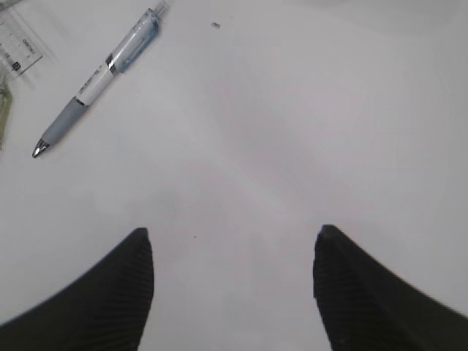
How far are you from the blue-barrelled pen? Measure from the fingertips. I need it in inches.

That's about 7.5 in.

